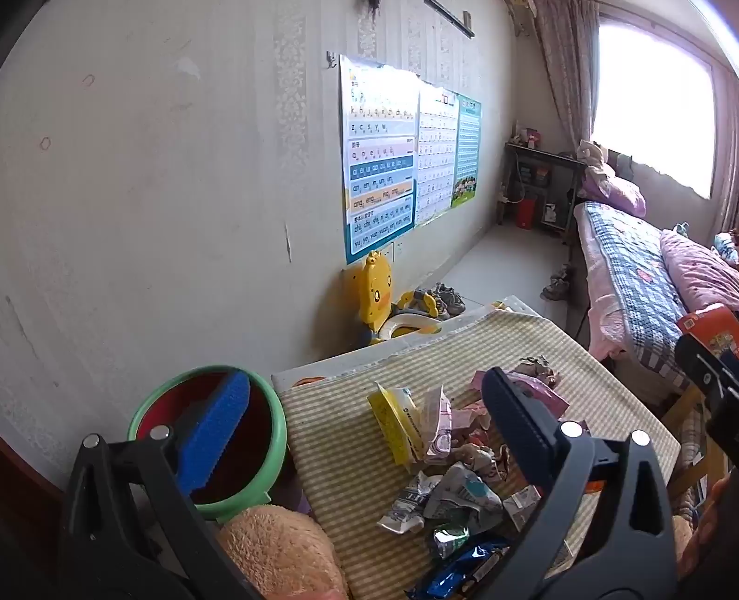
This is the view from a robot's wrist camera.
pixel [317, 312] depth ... 794 mm
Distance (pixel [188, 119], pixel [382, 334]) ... 793 mm
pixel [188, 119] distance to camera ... 325 mm
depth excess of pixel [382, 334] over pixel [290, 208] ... 336 mm
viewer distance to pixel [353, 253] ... 832 mm
